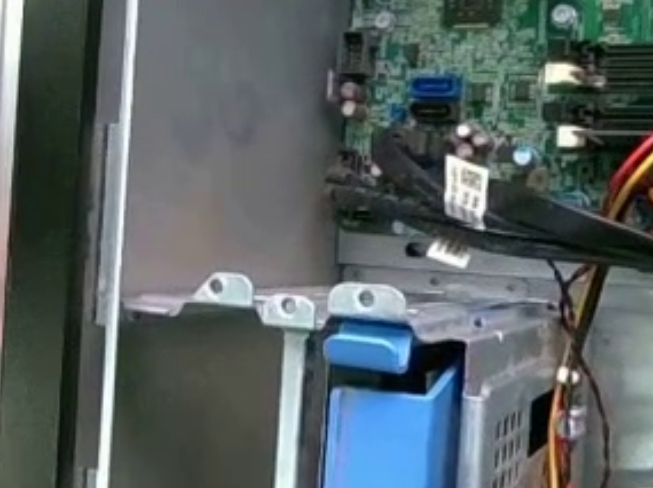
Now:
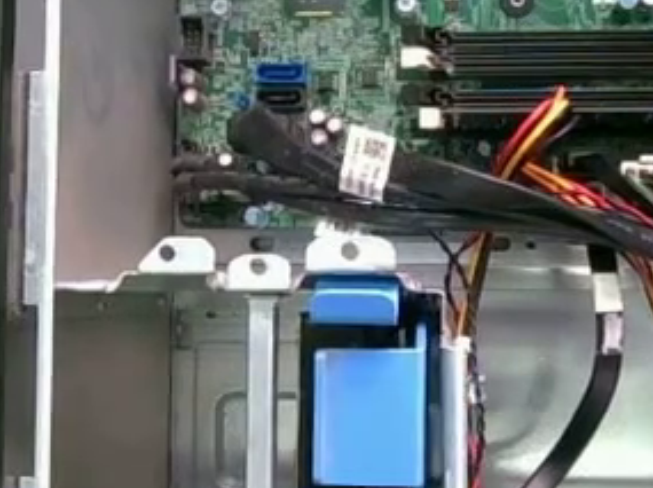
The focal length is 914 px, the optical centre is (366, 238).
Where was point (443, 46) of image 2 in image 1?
[590, 61]
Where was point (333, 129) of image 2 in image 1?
[478, 143]
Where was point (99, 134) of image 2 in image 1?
[239, 152]
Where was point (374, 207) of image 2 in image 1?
[479, 233]
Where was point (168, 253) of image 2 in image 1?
[217, 286]
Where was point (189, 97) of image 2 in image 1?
[347, 109]
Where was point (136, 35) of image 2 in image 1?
[289, 55]
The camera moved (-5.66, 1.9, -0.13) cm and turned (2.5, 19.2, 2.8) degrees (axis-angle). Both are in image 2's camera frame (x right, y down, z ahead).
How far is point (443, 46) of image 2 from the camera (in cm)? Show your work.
Match in image 1: (590, 61)
Lens distortion: small
Without the rotation = (590, 61) rotated by (-2.5, -19.2, -2.8) degrees = (271, 103)
Shift in x = 271 − 443 = -172 px
Pixels from centre = 271 − 366 = -95 px
Depth = (focal length × move right − pixels from centre × move ahead) ÷ shift = (914 × (-5.66) − (-95) × (-0.13)) ÷ (-172) = (-5173.24 − 12.35) ÷ (-172) = -5185.59 ÷ (-172) = 30.1 cm
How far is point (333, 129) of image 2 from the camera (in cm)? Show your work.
Match in image 1: (478, 143)
Lens distortion: small
Without the rotation = (478, 143) rotated by (-2.5, -19.2, -2.8) degrees = (164, 184)
Shift in x = 164 − 333 = -169 px
Pixels from centre = 164 − 366 = -202 px
Depth = (focal length × move right − pixels from centre × move ahead) ÷ shift = (914 × (-5.66) − (-202) × (-0.13)) ÷ (-169) = (-5173.24 − 26.26) ÷ (-169) = -5199.5 ÷ (-169) = 30.8 cm
